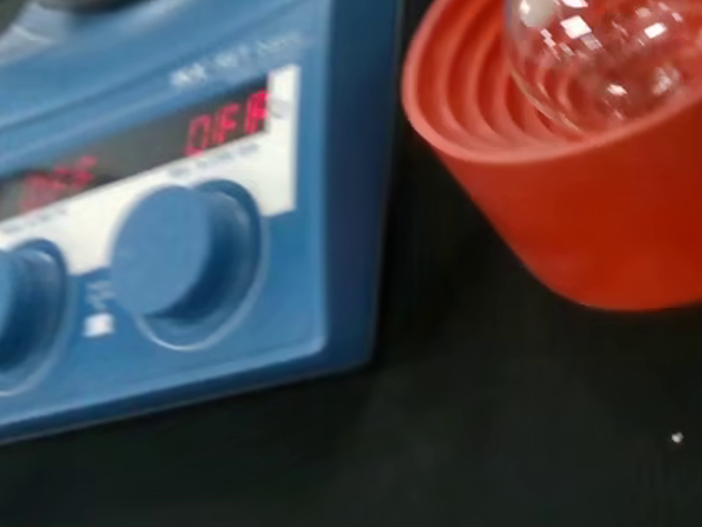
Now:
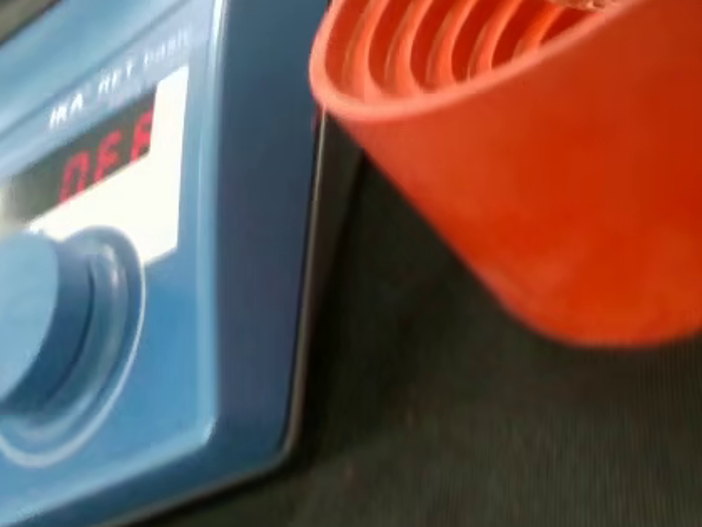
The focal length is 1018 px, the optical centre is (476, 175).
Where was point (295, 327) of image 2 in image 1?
[373, 273]
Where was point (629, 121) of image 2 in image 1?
[636, 185]
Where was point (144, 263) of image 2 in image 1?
[265, 216]
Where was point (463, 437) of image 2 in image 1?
[493, 365]
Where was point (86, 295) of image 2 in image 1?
[225, 238]
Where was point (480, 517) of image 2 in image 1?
[504, 422]
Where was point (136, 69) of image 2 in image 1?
[250, 55]
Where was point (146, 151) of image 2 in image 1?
[262, 128]
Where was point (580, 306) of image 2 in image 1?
[585, 288]
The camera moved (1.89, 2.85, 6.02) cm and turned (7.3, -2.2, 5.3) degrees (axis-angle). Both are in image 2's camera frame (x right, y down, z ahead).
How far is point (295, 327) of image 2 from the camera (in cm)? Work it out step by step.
In image 1: (373, 273)
Lens distortion: small
Corrected for the turn = (373, 273) rotated by (-7.3, 2.2, -5.3) degrees = (426, 413)
Parallax in x = 426 − 295 = 131 px
Pixels from centre = 426 − 476 = -50 px
Depth = (focal length × move right − pixels from centre × move ahead) ÷ parallax = (1018 × 1.89 − (-50) × 6.02) ÷ 131 = (1924.02 − (-301)) ÷ 131 = 2225.02 ÷ 131 = 17.0 cm
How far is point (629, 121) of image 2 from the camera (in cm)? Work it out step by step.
In image 1: (636, 185)
Lens distortion: small
Corrected for the turn = (636, 185) rotated by (-7.3, 2.2, -5.3) degrees = (684, 299)
Parallax in y = 299 − 121 = 178 px
Pixels from centre = 299 − 175 = 124 px
Depth = (focal length × move down − pixels from centre × move ahead) ÷ parallax = (1018 × 2.85 − 124 × 6.02) ÷ 178 = (2901.3 − 746.48) ÷ 178 = 2154.82 ÷ 178 = 12.1 cm
